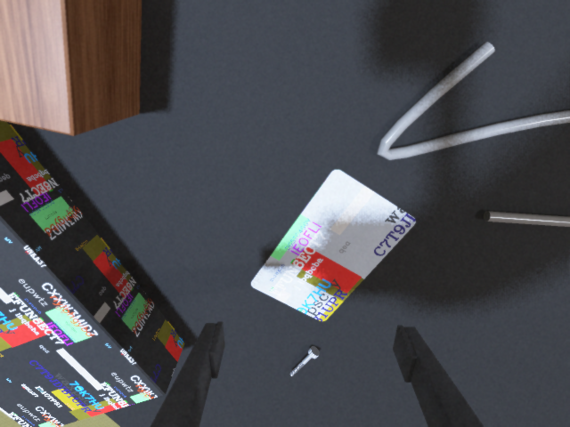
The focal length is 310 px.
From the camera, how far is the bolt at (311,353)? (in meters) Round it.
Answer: 0.20 meters
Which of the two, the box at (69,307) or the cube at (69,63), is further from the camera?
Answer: the box
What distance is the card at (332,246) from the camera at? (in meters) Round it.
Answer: 0.17 meters
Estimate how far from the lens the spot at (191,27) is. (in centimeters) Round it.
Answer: 13 centimeters
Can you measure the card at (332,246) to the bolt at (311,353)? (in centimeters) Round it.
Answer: 8 centimeters
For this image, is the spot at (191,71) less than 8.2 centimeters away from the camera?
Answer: no
